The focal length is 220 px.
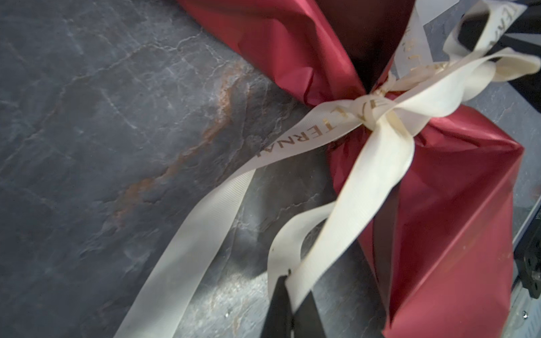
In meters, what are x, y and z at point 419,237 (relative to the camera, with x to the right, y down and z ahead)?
(0.080, 0.034, 0.116)

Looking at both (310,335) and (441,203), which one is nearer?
(310,335)

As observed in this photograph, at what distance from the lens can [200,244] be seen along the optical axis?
5.01 inches

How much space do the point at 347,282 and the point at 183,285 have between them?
0.369 ft

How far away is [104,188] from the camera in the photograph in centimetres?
11.4

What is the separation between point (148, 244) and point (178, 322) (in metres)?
0.04

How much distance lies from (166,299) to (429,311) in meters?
0.13

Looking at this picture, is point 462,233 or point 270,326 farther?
point 462,233

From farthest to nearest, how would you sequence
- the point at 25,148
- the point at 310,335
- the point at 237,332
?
1. the point at 237,332
2. the point at 25,148
3. the point at 310,335

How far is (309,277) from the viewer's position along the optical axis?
8.1 cm

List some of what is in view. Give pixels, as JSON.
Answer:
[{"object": "knot", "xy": [372, 116]}]

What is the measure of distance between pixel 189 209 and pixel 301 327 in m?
0.08

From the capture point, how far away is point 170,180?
0.406ft

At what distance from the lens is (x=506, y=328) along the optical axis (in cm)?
25.6

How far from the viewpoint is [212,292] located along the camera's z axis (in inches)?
5.16

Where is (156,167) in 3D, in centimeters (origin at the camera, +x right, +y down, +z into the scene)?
(-5.8, -0.1, 12.1)

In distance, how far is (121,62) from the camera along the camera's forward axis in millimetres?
116

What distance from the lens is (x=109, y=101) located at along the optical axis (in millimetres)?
114
